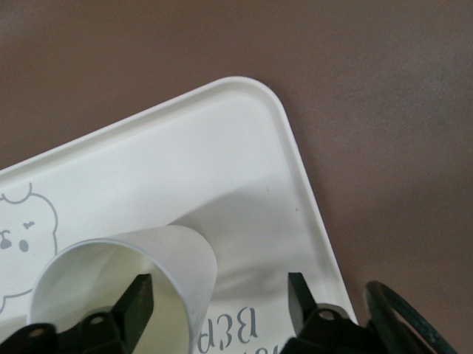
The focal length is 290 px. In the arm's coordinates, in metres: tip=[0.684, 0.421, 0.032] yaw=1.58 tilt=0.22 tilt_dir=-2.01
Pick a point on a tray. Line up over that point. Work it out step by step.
Tray: pixel (208, 161)
Spot straight below the gripper: (219, 282)
Error right in the image ≈ -0.014 m
Error up in the image ≈ 0.071 m
Image right, in the arm's axes = (cos(yaw), sin(yaw)) = (cos(1.58), sin(1.58)) = (-0.009, 1.000)
Image up, in the arm's axes = (-sin(yaw), cos(yaw)) = (-1.000, -0.009)
Move = error right × image right + error up × image up = -0.014 × (-0.009, 1.000) + 0.071 × (-1.000, -0.009) = (-0.071, -0.015) m
Goal = tip + move = (0.684, 0.421) + (-0.071, -0.015) = (0.613, 0.406) m
Length of the move = √((-0.071)² + (-0.015)²) = 0.073 m
Already lined up (within 0.02 m)? 0.073 ≥ 0.02, so no
